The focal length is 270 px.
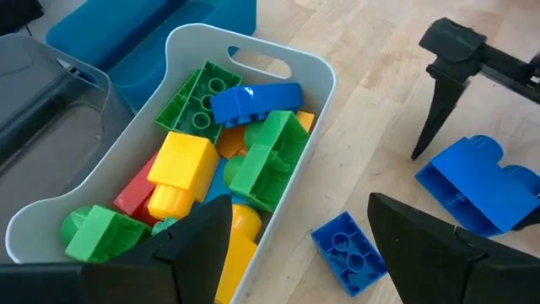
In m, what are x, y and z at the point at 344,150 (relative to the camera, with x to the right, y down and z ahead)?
(0.065, -0.004, 0.245)

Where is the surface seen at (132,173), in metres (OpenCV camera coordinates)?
(-0.113, 0.015, 0.219)

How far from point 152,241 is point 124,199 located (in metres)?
0.16

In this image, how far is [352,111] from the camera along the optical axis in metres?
0.26

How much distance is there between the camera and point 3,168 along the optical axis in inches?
10.40

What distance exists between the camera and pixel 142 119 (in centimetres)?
21.3

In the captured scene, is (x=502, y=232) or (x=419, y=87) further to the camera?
(x=419, y=87)

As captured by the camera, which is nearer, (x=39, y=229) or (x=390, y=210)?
(x=390, y=210)

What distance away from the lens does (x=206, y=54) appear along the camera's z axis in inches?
8.82

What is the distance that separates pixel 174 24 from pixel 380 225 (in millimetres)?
342

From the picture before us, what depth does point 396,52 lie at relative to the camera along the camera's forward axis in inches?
11.37

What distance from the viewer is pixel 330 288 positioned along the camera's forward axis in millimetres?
198

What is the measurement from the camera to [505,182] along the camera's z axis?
7.44 inches

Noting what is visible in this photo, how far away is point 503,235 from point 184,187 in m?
0.23

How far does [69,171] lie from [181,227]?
24.9cm

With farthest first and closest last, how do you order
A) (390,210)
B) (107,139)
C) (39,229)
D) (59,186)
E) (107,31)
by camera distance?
1. (107,31)
2. (59,186)
3. (107,139)
4. (39,229)
5. (390,210)

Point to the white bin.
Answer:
(254, 52)

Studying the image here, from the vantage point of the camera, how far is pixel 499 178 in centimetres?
19.1
